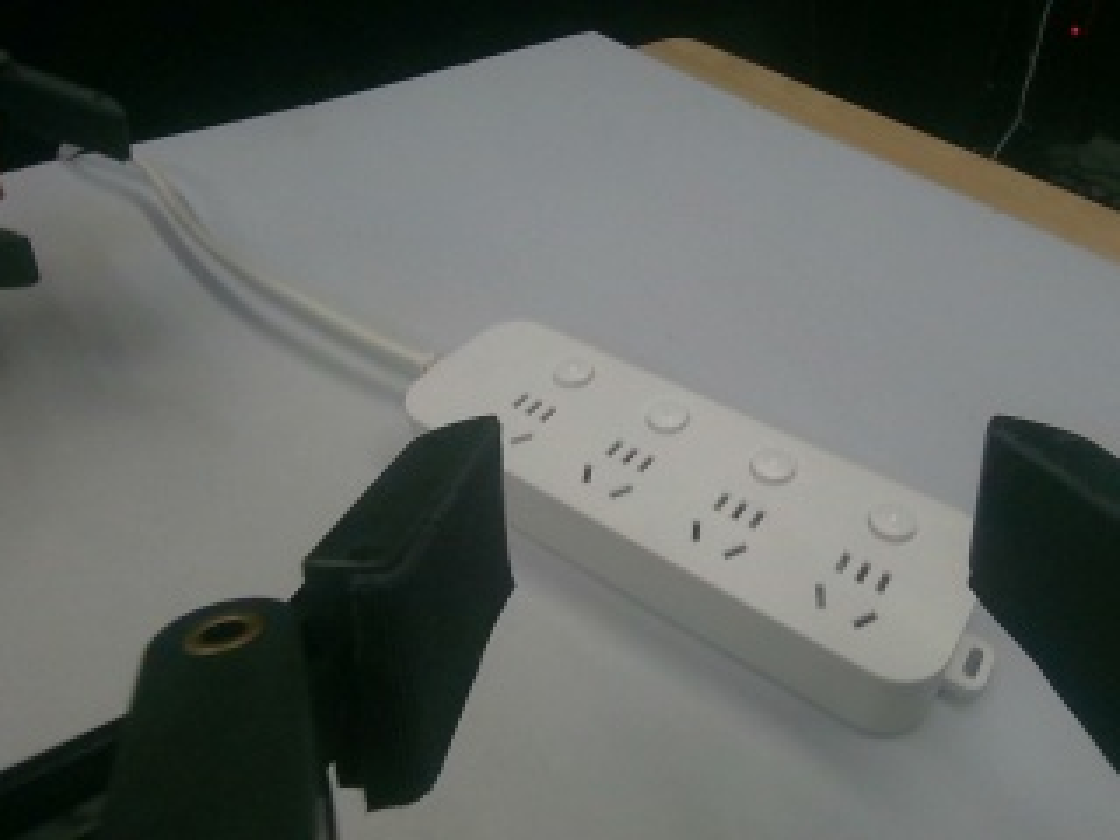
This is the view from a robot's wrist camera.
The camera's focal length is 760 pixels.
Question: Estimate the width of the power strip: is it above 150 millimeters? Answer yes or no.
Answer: No

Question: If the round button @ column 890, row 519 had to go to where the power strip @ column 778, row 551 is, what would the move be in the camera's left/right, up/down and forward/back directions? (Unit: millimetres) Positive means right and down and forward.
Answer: [-36, +8, -7]

